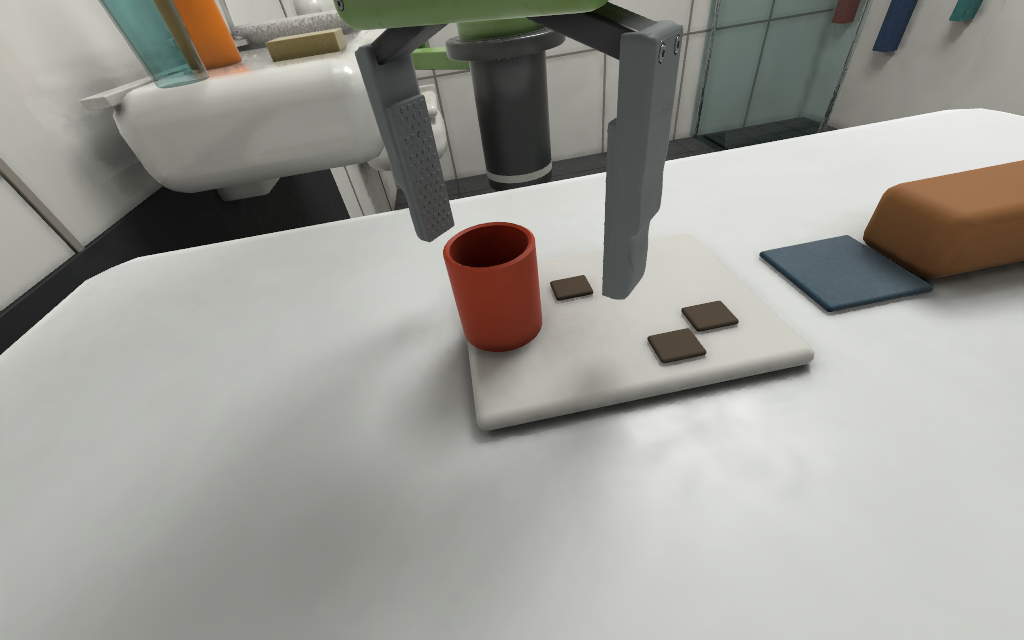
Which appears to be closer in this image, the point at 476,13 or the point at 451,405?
the point at 476,13

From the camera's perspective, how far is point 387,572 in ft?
0.473

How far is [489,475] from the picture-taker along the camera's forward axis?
167 mm

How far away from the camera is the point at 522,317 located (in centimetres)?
19.6

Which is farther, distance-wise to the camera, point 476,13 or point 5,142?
point 5,142

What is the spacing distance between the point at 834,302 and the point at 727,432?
0.353ft

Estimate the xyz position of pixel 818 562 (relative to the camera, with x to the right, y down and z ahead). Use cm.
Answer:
(10.0, 7.9, 13.1)

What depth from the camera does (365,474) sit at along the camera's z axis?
174mm

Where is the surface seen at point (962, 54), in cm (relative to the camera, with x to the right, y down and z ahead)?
(206.5, -121.7, 184.8)

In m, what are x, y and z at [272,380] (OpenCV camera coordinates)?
(-0.134, 0.034, 0.225)

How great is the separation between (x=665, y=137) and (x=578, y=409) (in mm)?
113

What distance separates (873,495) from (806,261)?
14.6 centimetres

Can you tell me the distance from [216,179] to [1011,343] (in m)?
0.746

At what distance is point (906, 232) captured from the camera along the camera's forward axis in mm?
223

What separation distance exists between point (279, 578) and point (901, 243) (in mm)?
343

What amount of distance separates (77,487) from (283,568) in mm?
123

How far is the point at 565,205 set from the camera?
343mm

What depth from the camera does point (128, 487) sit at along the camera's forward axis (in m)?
0.184

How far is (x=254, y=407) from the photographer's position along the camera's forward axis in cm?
21.1

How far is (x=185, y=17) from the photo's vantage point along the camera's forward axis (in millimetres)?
516

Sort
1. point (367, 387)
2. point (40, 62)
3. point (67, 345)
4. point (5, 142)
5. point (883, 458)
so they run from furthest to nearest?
point (40, 62) → point (5, 142) → point (67, 345) → point (367, 387) → point (883, 458)

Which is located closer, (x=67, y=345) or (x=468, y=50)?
(x=67, y=345)

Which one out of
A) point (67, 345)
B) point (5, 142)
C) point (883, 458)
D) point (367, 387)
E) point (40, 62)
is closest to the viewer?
point (883, 458)
